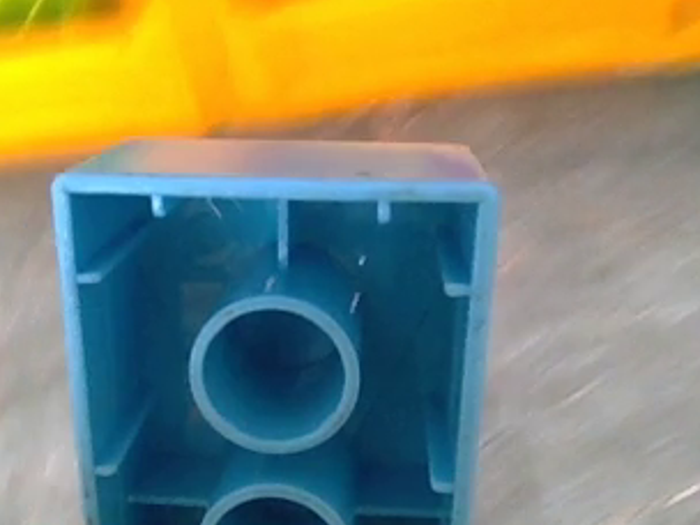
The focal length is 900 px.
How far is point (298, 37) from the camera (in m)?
0.198
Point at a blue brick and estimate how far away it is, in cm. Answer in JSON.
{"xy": [277, 302], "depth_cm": 7.3}
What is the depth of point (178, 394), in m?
0.090
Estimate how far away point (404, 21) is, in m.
0.195
